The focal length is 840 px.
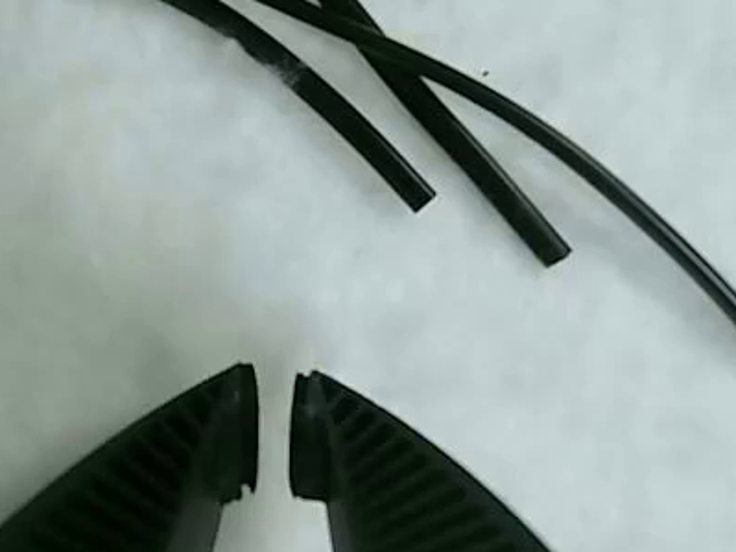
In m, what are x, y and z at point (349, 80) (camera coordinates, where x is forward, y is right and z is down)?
(0.139, -0.003, -0.033)

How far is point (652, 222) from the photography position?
0.463 feet

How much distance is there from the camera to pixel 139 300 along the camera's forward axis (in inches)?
5.19

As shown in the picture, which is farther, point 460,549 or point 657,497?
point 657,497

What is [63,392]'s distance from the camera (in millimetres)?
129

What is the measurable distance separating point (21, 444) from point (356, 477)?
57mm

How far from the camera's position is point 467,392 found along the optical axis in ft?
0.46

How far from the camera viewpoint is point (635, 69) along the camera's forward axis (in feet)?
0.48

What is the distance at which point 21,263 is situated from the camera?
12.9 cm

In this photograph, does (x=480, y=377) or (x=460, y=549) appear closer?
(x=460, y=549)

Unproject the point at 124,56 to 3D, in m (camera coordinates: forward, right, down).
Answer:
(0.133, -0.040, -0.036)

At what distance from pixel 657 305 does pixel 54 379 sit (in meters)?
0.10

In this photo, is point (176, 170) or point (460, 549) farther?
point (176, 170)

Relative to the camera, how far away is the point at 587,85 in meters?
0.14

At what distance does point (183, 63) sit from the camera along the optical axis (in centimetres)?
13.5

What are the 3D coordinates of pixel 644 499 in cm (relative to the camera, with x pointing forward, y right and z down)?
(14.3, 4.5, 3.6)

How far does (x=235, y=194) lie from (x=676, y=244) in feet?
0.24

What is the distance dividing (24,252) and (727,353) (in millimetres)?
116

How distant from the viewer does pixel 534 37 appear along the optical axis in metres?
0.14

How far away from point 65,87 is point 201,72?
0.87 inches

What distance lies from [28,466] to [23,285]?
0.093ft
